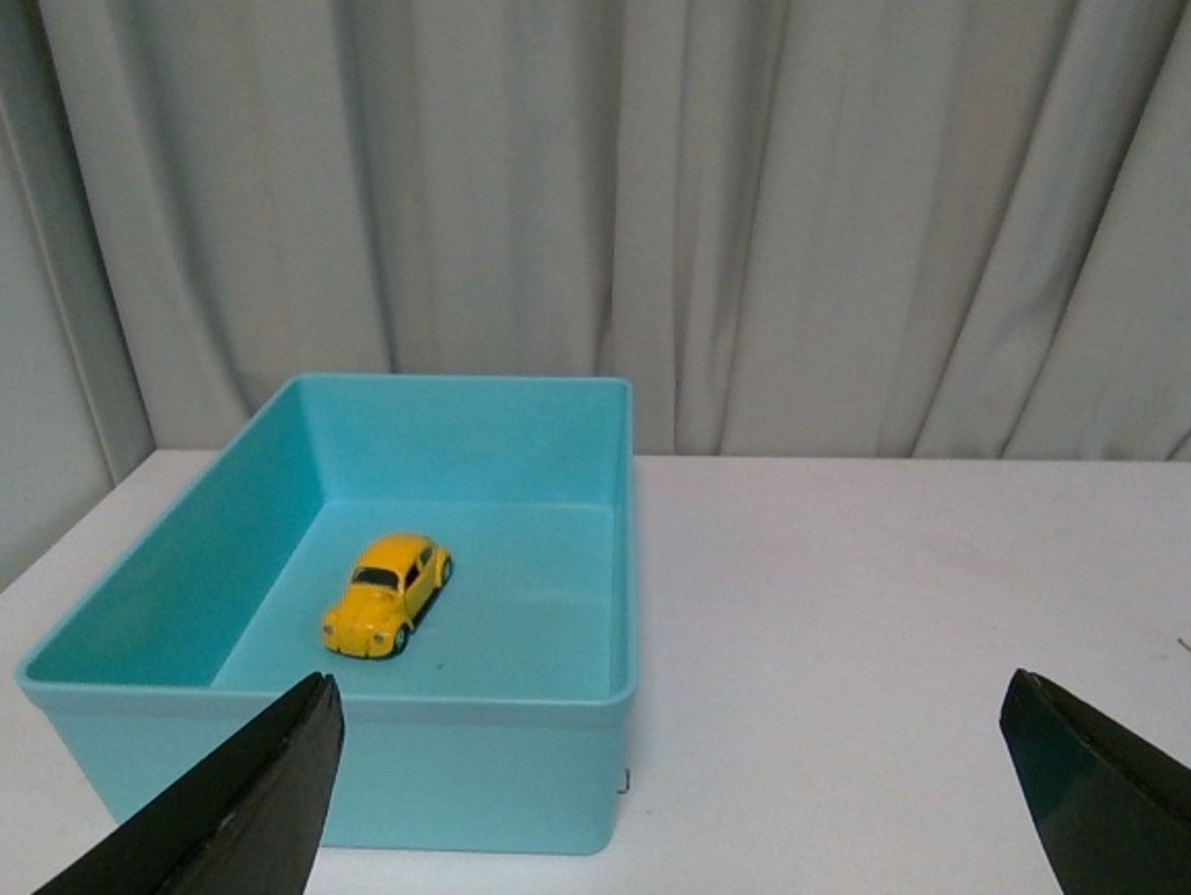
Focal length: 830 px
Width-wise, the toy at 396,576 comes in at 4.8 centimeters.
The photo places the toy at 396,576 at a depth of 46.9 centimeters.
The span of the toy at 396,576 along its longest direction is 8.6 centimeters.
